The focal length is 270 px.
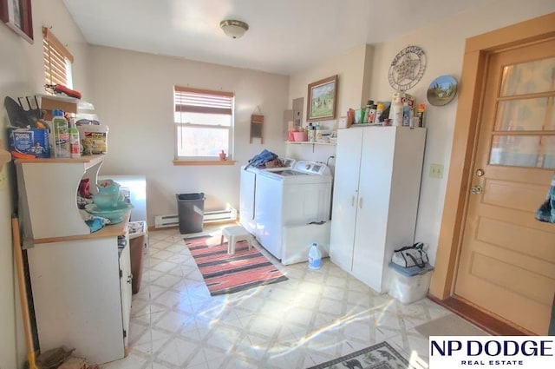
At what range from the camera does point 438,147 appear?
89.5 inches

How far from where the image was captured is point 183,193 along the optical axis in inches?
151

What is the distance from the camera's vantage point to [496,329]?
76.7 inches

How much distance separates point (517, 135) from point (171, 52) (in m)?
3.59

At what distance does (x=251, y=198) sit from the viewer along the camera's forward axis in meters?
3.53

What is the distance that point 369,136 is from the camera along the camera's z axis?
2406 millimetres

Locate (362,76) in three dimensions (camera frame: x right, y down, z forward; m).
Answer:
(0.89, -1.13, 2.85)

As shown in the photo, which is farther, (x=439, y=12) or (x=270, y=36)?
(x=270, y=36)

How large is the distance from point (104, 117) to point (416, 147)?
348 cm

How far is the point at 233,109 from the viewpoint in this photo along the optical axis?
3994 millimetres

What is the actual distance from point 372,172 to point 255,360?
1.70m

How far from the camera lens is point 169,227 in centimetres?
380

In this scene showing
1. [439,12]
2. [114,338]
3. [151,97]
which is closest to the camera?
[114,338]

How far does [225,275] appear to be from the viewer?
2611 mm

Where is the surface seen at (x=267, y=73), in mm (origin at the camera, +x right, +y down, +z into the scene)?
(-151, -1683, 4109)

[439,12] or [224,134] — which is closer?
[439,12]

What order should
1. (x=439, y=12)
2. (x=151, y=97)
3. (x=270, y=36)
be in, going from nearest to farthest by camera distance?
(x=439, y=12)
(x=270, y=36)
(x=151, y=97)

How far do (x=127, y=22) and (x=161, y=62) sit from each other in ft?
3.24

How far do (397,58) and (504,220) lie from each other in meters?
1.66

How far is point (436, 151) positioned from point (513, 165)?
513 mm

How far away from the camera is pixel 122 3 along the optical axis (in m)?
2.14

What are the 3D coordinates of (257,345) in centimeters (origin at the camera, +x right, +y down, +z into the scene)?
(-13, 104, 176)

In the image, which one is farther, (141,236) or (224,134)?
(224,134)
